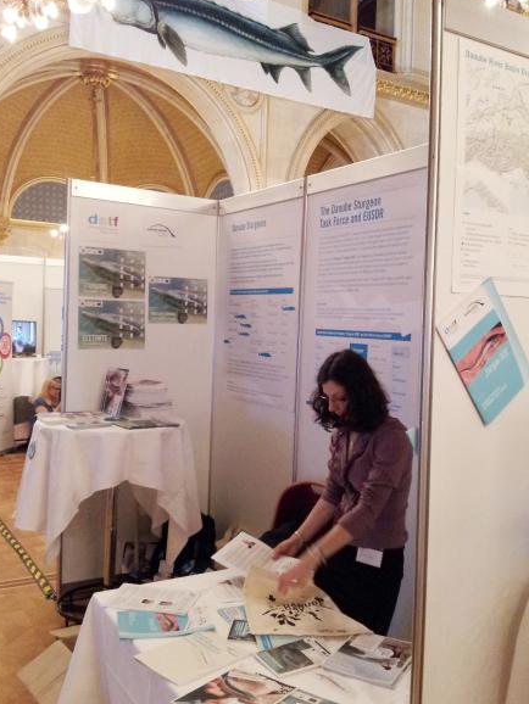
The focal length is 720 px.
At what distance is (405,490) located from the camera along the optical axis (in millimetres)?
2459

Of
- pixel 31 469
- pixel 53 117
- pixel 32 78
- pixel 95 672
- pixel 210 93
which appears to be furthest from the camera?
pixel 53 117

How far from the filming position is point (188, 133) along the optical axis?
13710mm

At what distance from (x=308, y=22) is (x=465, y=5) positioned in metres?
7.13

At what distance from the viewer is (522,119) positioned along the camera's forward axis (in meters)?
1.57

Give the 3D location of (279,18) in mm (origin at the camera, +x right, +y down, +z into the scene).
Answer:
(165, -3606, 7801)

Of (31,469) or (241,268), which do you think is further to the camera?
(241,268)

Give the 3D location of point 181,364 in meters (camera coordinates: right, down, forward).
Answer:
(-0.53, 0.08, 4.62)

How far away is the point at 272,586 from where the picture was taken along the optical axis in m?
2.16

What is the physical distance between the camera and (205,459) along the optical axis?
4.79 meters

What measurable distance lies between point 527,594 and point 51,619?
294 cm

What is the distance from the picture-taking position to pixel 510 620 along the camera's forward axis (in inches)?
65.4

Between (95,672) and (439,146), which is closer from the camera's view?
(439,146)

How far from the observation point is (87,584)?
14.0 ft

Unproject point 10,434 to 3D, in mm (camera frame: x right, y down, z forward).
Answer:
(-2938, 951, 8380)

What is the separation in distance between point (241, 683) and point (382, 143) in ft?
30.5

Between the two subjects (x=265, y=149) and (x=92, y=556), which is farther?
(x=265, y=149)

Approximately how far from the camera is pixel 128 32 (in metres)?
6.84

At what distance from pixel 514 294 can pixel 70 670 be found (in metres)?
1.58

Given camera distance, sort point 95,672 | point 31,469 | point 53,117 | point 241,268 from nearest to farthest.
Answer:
1. point 95,672
2. point 31,469
3. point 241,268
4. point 53,117

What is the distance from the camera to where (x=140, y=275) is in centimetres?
442

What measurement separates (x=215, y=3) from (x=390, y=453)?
6.44 meters

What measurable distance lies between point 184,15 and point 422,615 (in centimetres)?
703
